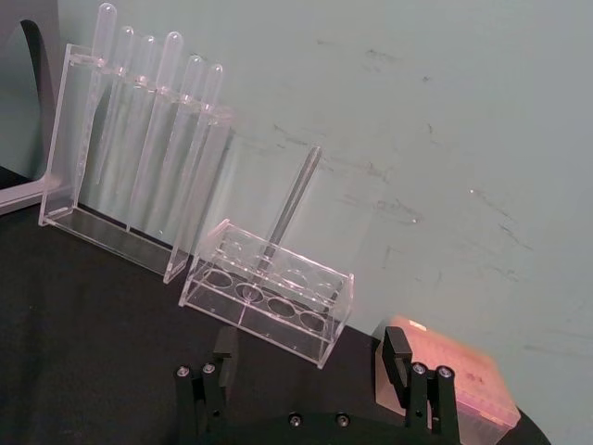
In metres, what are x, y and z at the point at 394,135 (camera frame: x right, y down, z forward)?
(0.099, -0.087, 0.362)

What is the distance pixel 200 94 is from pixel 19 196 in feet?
0.757

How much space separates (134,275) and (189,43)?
0.799 feet

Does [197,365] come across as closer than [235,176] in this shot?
Yes

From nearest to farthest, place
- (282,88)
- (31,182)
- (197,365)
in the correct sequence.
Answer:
(197,365)
(282,88)
(31,182)

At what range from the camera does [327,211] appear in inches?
15.74

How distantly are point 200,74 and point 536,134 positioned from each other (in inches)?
12.43

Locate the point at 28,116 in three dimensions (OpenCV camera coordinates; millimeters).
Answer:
(-317, -127, 431)

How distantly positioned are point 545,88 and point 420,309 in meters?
0.251

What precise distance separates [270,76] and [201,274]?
21.4cm

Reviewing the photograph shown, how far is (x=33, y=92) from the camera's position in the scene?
419 millimetres

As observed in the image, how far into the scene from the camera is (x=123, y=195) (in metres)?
0.432

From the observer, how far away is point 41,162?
448mm

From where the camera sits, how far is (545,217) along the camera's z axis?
36.0 centimetres

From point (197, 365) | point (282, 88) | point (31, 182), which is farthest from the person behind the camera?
point (31, 182)

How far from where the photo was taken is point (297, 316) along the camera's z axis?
0.391m

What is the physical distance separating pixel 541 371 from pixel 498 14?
0.378 meters

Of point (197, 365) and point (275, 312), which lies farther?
point (275, 312)

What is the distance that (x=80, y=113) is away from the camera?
14.53 inches

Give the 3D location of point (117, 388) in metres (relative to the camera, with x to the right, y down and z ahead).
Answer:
(-0.126, 0.118, 0.256)

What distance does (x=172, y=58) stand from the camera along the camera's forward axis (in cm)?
32.3

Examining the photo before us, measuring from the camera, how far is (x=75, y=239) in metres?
0.379
